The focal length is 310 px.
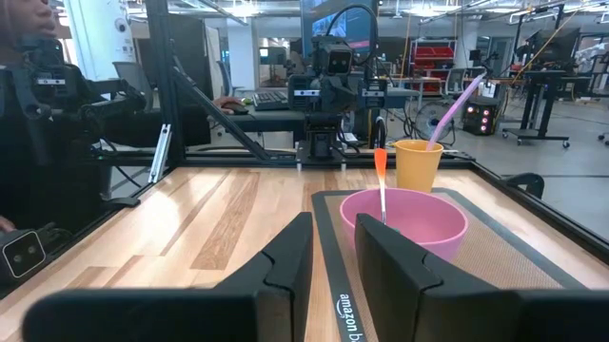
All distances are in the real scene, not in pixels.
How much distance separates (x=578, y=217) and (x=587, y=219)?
56 mm

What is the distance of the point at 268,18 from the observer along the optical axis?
4.663 metres

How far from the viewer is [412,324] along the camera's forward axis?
6.2 cm

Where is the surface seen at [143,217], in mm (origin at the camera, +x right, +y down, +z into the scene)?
(-275, 74, 519)

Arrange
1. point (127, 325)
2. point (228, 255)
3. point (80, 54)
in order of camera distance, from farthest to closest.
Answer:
point (80, 54), point (228, 255), point (127, 325)

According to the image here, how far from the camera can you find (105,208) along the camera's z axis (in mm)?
549

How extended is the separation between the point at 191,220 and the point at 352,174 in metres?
0.375

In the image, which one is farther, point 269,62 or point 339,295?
point 269,62

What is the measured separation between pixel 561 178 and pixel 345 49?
11.801 ft

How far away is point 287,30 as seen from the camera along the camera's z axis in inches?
186.15

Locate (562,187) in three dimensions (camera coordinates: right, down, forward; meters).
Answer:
(2.421, 0.135, 2.869)

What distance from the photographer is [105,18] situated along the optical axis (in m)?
3.322

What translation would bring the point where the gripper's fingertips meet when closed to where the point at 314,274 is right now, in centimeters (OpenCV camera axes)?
(0.0, 10.5, 26.8)

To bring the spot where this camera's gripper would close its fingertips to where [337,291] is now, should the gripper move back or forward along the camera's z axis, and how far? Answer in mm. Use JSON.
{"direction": "forward", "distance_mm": 241}

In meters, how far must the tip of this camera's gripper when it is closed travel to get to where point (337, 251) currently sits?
0.329

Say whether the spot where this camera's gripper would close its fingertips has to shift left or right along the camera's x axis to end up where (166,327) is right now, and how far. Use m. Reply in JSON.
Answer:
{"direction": "left", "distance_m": 0.027}

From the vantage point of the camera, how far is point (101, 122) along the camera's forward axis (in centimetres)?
77.7

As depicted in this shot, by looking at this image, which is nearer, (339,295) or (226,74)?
(339,295)

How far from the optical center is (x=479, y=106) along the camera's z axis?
4741 millimetres

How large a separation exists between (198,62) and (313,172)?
10.401 ft

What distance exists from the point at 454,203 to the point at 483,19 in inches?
221.13

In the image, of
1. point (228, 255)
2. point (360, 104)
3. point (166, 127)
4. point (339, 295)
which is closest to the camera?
point (339, 295)

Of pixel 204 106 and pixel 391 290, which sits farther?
pixel 204 106

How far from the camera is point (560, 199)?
8.625ft

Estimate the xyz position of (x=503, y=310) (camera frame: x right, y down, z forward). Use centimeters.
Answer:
(2.5, 1.7, 3.8)

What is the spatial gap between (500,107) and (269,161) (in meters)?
5.134

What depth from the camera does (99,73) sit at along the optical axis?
3.386 metres
